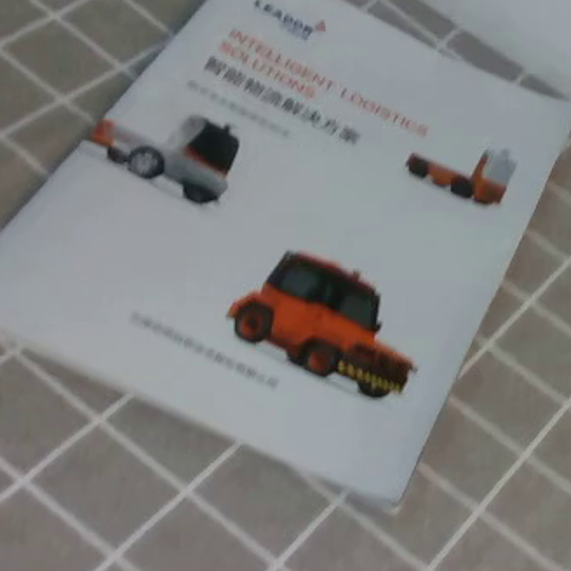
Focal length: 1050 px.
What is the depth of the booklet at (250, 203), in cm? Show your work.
Real size ≈ 21.1 cm
Endpoints: (91, 130), (484, 312)
Apparent size = sqrt((484 - 91)^2 + (312 - 130)^2) = 433 px
Depth = focal length * real size / apparent size = 1050 * 21.1 / 433 = 51.2 cm
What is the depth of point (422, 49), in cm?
61.4
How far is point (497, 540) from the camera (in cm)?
45.1
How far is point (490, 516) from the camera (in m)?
0.457
